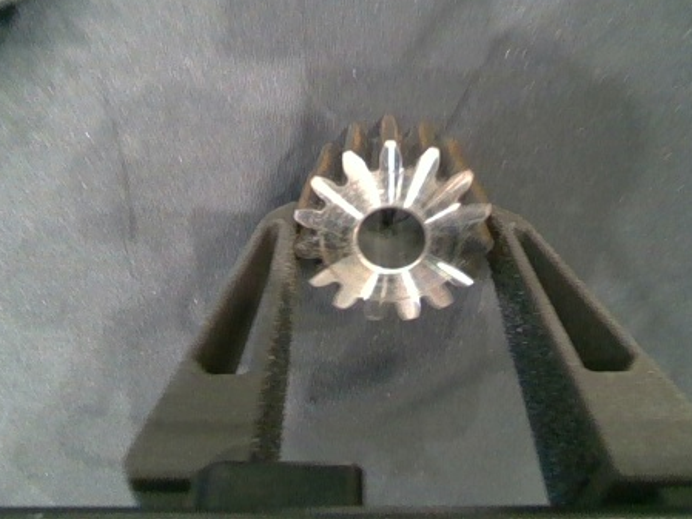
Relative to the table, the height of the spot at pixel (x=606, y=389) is 2.5 inches.
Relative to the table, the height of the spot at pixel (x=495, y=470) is 0.0 inches.
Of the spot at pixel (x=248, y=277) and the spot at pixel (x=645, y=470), the spot at pixel (x=645, y=470) is higher.
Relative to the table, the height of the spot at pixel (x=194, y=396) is 2.7 inches.
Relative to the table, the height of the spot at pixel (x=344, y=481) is 3.2 inches.
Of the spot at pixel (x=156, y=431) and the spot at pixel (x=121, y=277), the spot at pixel (x=156, y=431) is higher.
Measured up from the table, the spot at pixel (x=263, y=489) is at 3.3 inches.
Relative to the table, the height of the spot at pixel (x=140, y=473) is 3.1 inches.
